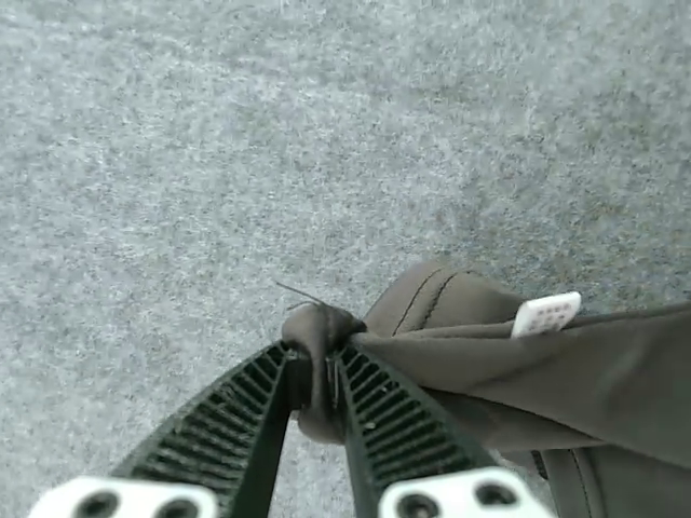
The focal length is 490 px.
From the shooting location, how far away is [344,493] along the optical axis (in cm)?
21.5

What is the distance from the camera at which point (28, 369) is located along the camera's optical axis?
0.232m

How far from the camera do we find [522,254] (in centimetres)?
18.9

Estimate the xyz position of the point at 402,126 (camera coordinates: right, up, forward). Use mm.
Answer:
(26, 49, 190)

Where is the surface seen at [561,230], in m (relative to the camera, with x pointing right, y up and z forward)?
(0.085, 0.009, 0.186)

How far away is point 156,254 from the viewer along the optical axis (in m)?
0.214

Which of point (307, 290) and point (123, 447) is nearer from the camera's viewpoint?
point (307, 290)

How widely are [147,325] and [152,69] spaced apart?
4.28 inches

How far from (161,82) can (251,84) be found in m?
0.038

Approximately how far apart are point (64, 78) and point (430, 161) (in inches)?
6.20

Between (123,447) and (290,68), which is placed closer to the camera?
(290,68)

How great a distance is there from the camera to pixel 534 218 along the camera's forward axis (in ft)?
0.612

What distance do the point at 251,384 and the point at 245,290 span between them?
0.350ft

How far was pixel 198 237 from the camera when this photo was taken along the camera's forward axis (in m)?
0.210

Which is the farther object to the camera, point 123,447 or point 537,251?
point 123,447

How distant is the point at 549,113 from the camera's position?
0.181m

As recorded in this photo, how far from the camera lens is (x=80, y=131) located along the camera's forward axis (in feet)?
0.694
